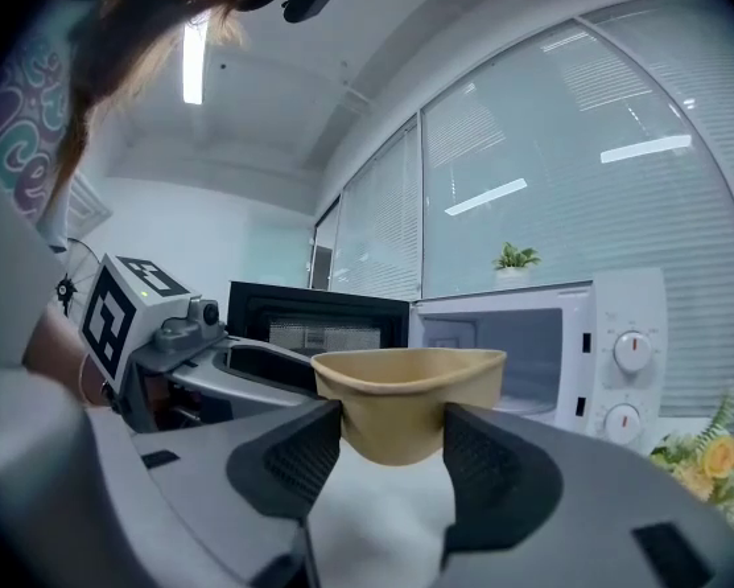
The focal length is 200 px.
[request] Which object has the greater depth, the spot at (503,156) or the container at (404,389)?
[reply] The spot at (503,156)
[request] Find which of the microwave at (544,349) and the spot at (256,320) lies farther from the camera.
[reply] The microwave at (544,349)
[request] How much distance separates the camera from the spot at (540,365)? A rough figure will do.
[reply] 37 centimetres
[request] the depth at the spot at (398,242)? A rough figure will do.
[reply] 102 centimetres
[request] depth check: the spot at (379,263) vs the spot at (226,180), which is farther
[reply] The spot at (226,180)
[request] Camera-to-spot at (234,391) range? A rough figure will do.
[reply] 9 centimetres
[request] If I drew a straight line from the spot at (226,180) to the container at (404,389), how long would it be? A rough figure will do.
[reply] 325 centimetres
